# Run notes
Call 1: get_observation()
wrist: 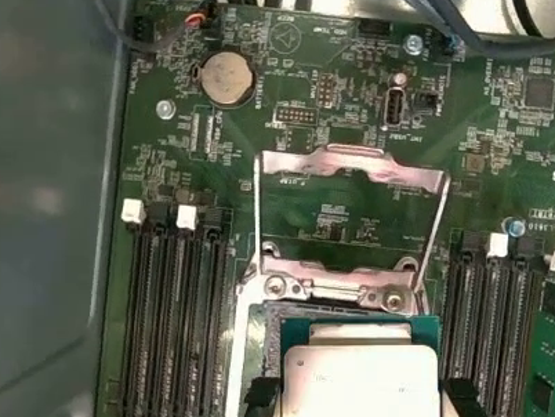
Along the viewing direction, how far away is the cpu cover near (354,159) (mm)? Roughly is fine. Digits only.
166

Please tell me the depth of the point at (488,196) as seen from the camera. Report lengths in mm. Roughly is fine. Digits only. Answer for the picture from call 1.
210

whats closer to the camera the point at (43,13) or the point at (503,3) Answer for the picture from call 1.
point at (43,13)

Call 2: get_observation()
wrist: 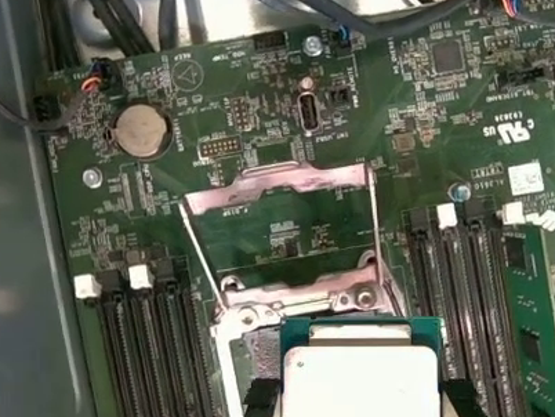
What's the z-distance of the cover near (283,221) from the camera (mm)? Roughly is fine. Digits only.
218

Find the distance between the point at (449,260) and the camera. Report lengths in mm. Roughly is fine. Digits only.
209

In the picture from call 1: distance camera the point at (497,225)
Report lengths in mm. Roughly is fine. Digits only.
210

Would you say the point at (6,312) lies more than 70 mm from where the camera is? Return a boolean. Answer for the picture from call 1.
True

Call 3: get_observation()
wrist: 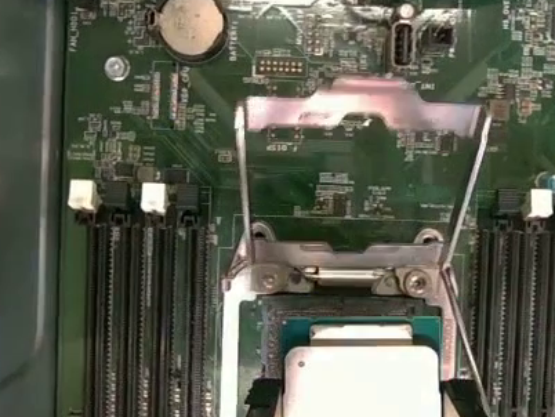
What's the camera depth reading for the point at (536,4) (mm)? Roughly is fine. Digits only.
172

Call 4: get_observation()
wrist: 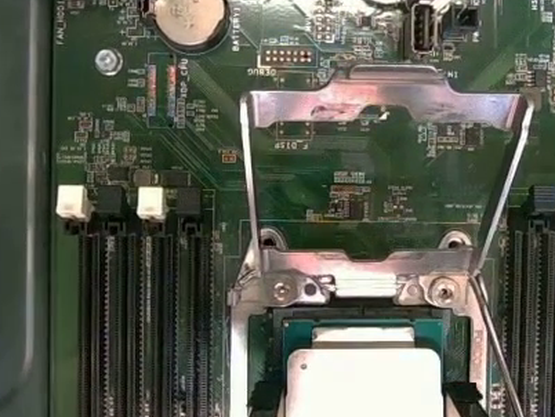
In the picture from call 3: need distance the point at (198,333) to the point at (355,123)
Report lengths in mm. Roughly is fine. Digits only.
84

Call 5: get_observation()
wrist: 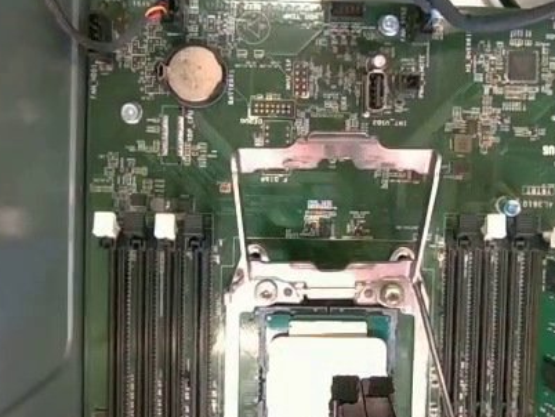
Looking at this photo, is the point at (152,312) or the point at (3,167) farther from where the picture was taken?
point at (152,312)

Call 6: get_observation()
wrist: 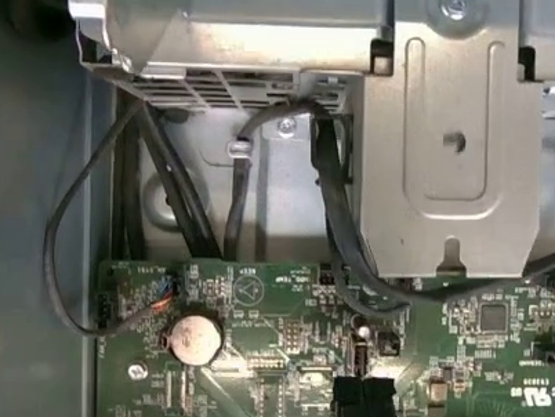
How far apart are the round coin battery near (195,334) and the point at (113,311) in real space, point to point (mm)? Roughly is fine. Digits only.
34

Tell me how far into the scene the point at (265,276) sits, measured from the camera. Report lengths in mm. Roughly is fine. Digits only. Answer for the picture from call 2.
219

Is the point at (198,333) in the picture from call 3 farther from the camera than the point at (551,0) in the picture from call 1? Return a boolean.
False

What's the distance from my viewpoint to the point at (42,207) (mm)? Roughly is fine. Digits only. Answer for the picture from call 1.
176

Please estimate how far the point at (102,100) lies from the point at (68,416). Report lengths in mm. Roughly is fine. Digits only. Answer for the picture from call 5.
115

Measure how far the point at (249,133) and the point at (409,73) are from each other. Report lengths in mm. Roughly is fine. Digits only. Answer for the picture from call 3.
56

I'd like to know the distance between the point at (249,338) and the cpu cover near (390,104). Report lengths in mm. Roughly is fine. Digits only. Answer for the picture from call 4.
79

